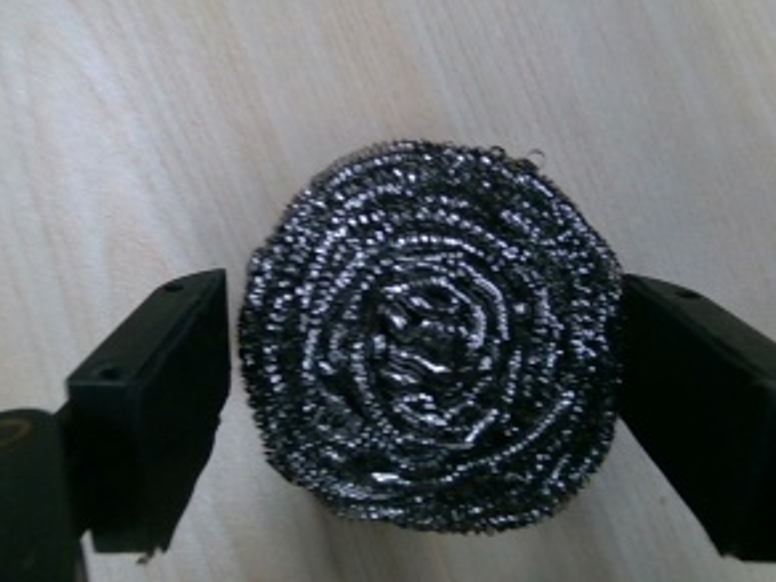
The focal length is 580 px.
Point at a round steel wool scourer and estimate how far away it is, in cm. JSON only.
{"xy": [429, 320], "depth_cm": 8.8}
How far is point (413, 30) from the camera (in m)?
0.115
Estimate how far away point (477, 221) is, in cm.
8.7
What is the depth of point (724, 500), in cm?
6.9
